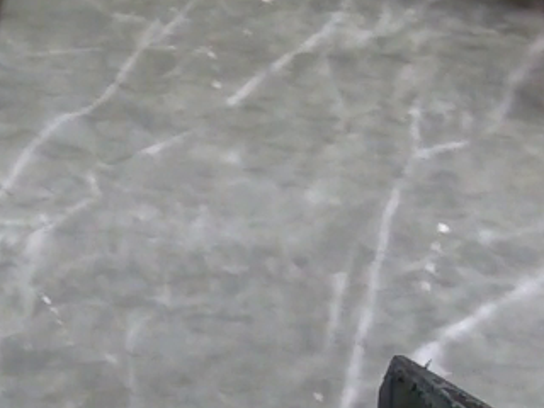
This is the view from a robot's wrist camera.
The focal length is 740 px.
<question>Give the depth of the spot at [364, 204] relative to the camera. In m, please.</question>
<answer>0.307 m</answer>
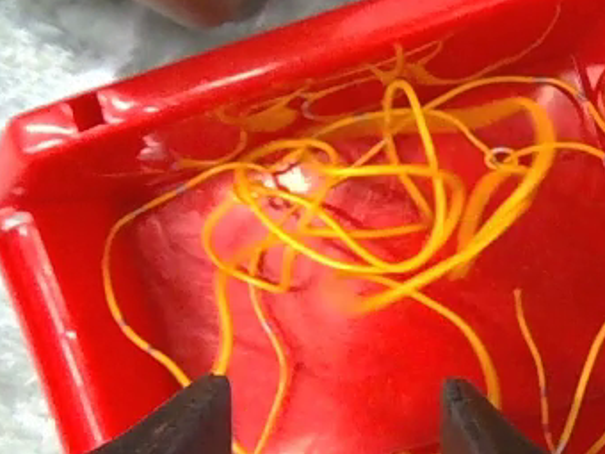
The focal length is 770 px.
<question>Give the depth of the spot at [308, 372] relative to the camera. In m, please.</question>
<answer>0.230 m</answer>
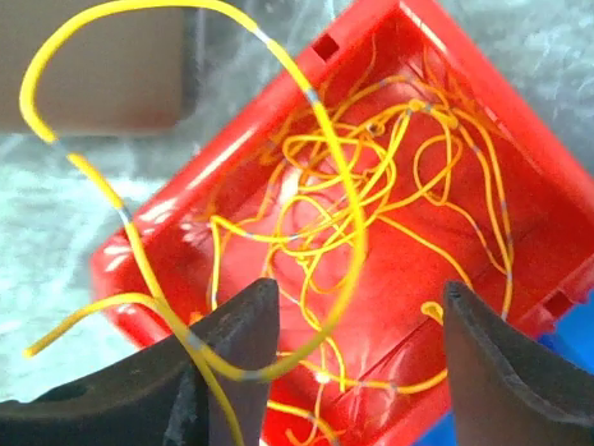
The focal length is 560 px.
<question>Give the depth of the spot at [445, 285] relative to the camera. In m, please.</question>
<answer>0.137 m</answer>
